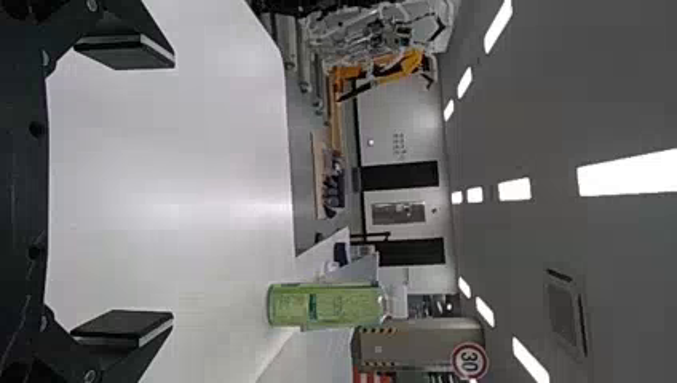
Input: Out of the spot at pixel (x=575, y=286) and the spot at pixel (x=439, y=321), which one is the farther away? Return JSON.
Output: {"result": "spot at pixel (x=439, y=321)"}
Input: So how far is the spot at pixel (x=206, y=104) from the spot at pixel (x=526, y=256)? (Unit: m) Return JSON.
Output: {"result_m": 5.39}
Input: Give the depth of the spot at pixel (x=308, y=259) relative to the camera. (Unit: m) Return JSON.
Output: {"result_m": 1.16}
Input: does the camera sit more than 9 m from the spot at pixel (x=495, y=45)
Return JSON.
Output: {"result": false}
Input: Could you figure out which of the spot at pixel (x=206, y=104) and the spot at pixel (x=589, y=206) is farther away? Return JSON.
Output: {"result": "spot at pixel (x=589, y=206)"}
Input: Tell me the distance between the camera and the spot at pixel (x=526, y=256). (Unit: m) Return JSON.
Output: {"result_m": 4.86}
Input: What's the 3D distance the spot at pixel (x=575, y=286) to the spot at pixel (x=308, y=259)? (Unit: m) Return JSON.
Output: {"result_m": 3.53}
